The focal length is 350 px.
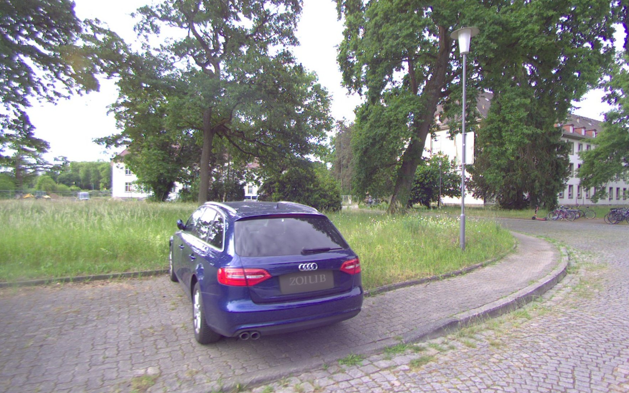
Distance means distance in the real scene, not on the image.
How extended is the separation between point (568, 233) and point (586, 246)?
15.7ft

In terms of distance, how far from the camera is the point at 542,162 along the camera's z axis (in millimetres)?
32770

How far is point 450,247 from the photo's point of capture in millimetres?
8290

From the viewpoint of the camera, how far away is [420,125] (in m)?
22.2

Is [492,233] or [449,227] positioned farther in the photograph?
[492,233]

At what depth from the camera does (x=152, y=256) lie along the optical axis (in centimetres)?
734

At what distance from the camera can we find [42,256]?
648cm

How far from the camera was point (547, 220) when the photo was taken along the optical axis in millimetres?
23537

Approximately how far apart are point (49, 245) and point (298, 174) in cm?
1992

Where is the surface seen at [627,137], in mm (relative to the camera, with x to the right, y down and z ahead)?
(34037, -6185, 38130)

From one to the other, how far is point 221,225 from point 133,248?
448cm

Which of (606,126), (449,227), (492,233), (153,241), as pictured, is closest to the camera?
(153,241)

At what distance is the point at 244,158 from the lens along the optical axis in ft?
91.0

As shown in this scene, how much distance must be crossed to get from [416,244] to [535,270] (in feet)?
7.80

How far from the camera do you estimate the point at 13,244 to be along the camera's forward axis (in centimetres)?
648

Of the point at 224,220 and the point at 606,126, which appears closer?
the point at 224,220

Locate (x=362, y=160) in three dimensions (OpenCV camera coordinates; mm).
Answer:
(2819, -2032, 20517)

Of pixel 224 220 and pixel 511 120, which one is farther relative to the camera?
pixel 511 120

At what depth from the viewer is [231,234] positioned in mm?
3393

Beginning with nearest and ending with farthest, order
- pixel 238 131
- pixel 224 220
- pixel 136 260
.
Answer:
pixel 224 220
pixel 136 260
pixel 238 131

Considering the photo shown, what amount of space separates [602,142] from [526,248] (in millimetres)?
39754

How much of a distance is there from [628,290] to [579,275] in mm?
1528

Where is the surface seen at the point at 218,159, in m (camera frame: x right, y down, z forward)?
(-11.87, -4.40, 43.49)
